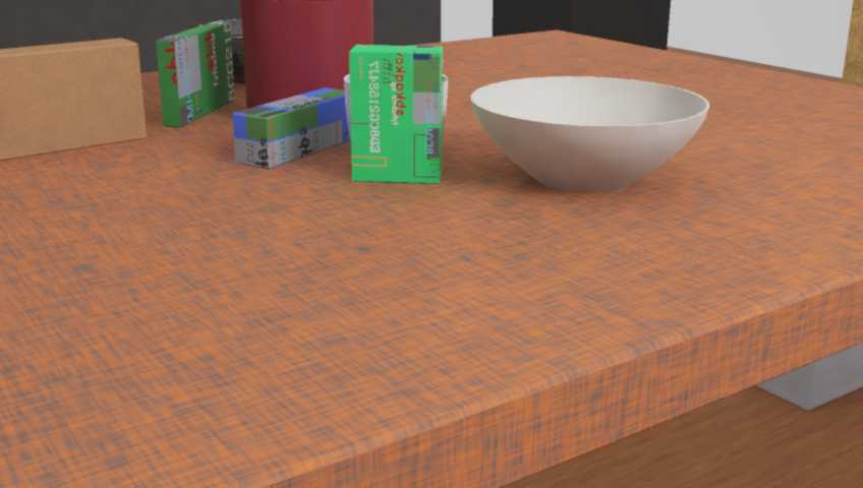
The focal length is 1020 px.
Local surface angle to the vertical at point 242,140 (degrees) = 0
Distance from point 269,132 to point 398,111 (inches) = 2.6
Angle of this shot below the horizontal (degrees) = 20
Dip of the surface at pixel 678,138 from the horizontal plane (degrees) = 60
